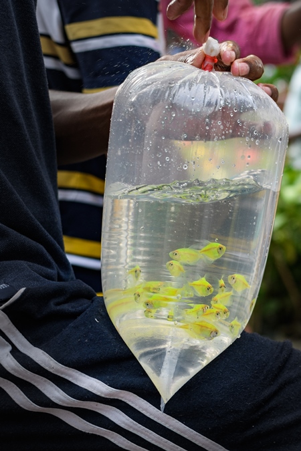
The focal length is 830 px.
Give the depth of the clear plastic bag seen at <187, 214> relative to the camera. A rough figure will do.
That's 83 centimetres.
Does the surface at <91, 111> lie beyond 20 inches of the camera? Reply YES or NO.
YES
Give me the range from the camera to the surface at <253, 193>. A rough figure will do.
Roughly 86 centimetres.
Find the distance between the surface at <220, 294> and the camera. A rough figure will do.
Looks like 83 centimetres.
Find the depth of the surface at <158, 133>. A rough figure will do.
Roughly 86 centimetres.
